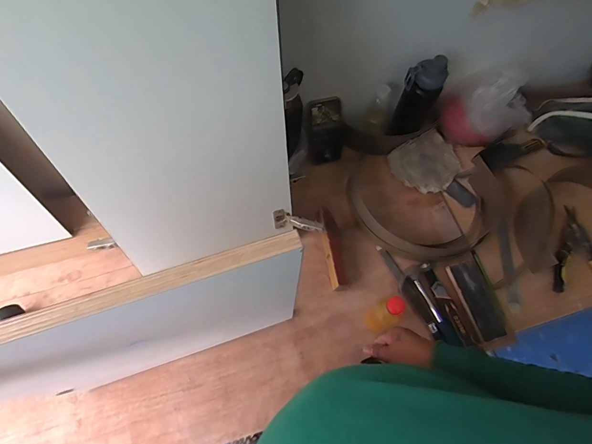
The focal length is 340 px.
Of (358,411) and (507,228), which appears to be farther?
(507,228)

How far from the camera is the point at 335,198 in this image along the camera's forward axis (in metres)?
0.858

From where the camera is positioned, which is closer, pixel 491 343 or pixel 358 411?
pixel 358 411

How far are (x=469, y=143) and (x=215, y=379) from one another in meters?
0.855

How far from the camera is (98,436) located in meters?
0.644

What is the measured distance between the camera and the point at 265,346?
2.354 ft

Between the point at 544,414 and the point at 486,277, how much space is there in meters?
0.635

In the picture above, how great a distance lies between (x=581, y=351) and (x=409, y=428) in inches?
55.04

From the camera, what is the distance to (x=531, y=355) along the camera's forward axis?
121.8 centimetres

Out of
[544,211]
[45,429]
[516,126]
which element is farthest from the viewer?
[516,126]

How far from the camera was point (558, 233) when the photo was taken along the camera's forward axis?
0.811 metres

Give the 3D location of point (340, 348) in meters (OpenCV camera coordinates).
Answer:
(0.095, 0.272, 0.731)

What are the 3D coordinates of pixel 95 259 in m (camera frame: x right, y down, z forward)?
(-0.467, 0.087, 0.790)

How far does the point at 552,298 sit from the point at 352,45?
0.719 m

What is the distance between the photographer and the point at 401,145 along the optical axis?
0.889 m

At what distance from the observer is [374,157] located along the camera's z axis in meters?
0.906

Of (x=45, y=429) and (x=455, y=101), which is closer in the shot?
(x=45, y=429)

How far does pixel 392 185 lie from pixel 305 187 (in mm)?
229

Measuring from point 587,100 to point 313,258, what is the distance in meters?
0.809

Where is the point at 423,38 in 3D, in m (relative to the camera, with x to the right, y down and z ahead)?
(0.308, -0.445, 0.822)

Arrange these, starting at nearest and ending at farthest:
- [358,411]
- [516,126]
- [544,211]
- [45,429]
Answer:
[358,411] → [45,429] → [544,211] → [516,126]

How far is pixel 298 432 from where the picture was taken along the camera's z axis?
31.4cm

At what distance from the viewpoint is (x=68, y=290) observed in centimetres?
75.6
